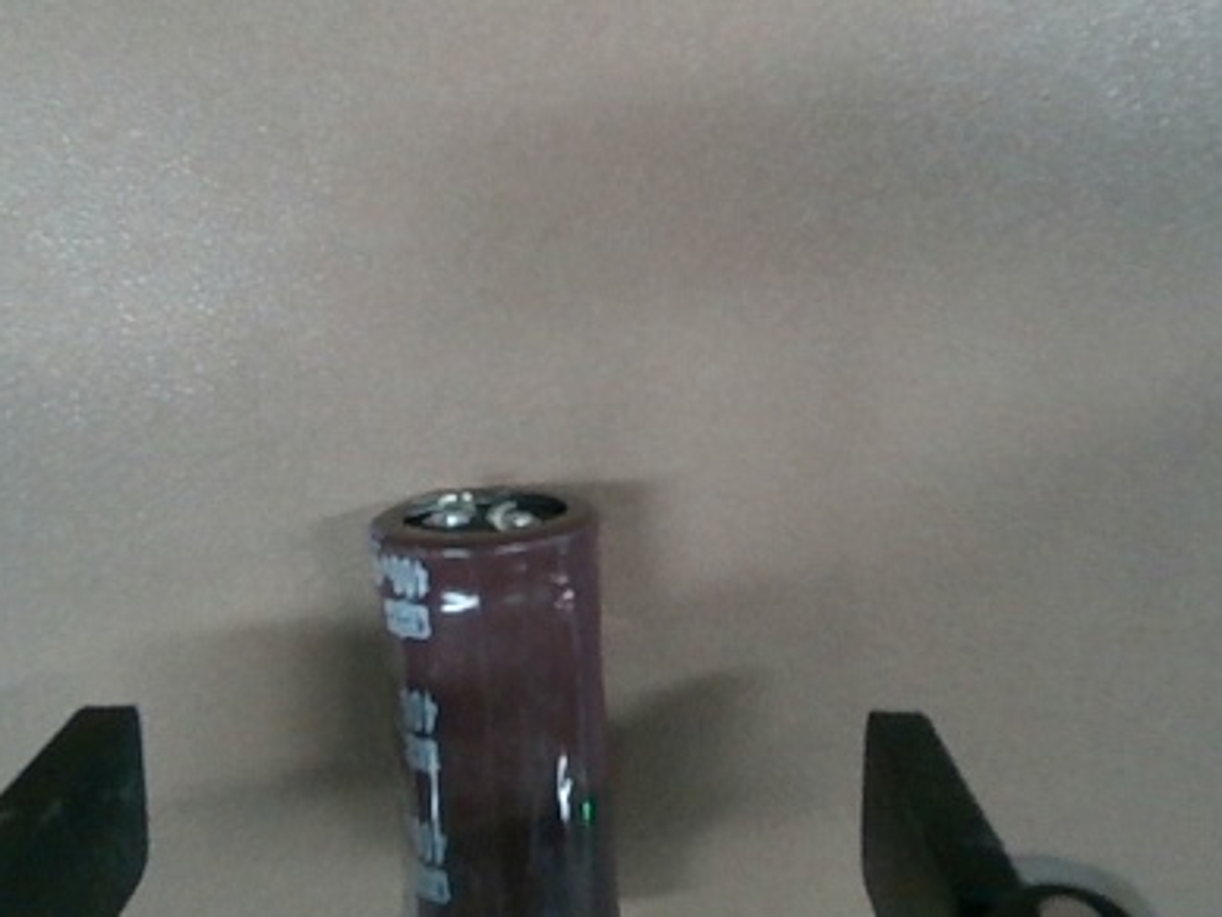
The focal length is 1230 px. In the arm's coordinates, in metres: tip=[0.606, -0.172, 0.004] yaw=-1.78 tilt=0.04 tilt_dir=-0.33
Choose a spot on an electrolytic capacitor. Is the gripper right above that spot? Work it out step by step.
Electrolytic capacitor: pixel (496, 764)
Where the gripper would land: (503, 777)
Offset right in the picture: about 0.000 m
Offset up in the picture: about 0.009 m
Picture right, in the arm's axes = (cos(yaw), sin(yaw)) = (cos(-1.78), sin(-1.78)) = (-0.208, -0.978)
Picture up, in the arm's axes = (-sin(yaw), cos(yaw)) = (0.978, -0.208)
Move = offset right * picture right + offset up * picture up = 0.000 * (-0.208, -0.978) + 0.009 * (0.978, -0.208) = (0.009, -0.002) m
Goal = tip + move = (0.606, -0.172) + (0.009, -0.002) = (0.615, -0.174) m
Length of the move = sqrt(0.009^2 + (-0.002)^2) = 0.009 m
Lined up (within 0.02 m)? 0.009 < 0.02, so yes
